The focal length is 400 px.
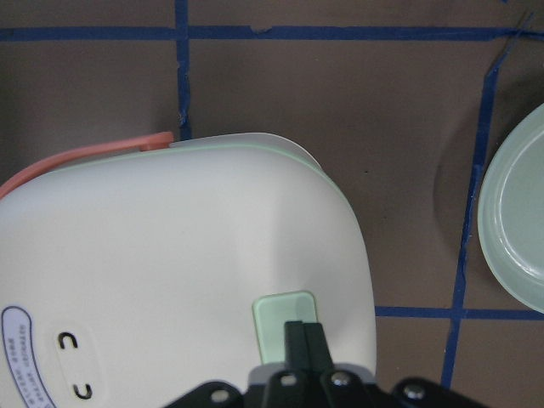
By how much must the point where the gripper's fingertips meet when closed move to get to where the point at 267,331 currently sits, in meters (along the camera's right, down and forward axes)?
(-0.014, -0.005, 0.003)

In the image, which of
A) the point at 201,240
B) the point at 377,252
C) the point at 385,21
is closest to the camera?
the point at 201,240

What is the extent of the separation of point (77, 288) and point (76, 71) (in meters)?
0.228

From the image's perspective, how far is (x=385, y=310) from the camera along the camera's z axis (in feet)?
1.193

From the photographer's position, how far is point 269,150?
0.173m

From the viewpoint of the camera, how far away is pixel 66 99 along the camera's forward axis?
328 mm

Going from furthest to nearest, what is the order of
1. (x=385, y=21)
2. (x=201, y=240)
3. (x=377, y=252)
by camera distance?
(x=377, y=252) → (x=385, y=21) → (x=201, y=240)

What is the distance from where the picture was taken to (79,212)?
0.159 meters

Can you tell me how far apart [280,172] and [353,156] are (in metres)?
0.181

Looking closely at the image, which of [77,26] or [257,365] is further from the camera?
[77,26]

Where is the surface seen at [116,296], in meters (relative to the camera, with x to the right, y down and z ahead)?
(-0.065, 0.038, 0.163)

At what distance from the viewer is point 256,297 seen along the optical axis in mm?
162

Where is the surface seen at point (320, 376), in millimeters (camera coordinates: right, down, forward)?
(14, 51, 117)

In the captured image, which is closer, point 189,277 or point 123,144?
point 189,277

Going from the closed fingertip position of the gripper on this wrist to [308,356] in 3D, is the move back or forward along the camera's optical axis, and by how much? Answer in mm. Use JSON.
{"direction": "back", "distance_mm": 30}

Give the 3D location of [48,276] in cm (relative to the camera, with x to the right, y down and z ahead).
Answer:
(-9.3, 3.0, 16.3)

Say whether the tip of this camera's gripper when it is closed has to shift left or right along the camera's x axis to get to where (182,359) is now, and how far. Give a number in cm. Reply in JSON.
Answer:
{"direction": "left", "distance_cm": 5.1}

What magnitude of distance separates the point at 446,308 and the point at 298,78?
244 millimetres

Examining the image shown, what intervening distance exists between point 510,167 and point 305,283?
0.238 metres

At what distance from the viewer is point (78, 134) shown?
0.335 metres

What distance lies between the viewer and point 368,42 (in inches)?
12.14

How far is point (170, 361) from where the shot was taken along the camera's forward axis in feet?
0.557

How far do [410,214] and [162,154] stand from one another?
0.785 ft

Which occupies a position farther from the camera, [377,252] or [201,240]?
[377,252]

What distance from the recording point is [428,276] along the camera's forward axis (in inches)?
13.93

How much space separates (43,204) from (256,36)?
0.215 m

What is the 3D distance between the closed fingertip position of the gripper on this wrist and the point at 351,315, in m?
0.024
